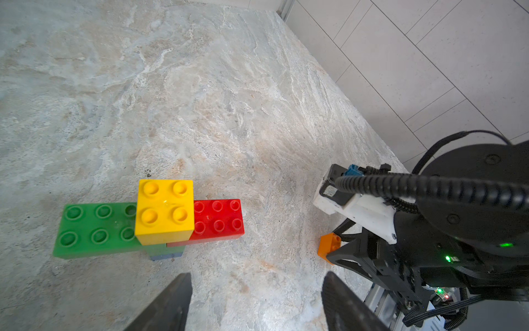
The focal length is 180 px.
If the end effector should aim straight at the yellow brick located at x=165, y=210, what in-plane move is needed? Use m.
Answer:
Left: 0.054 m, up: 0.021 m.
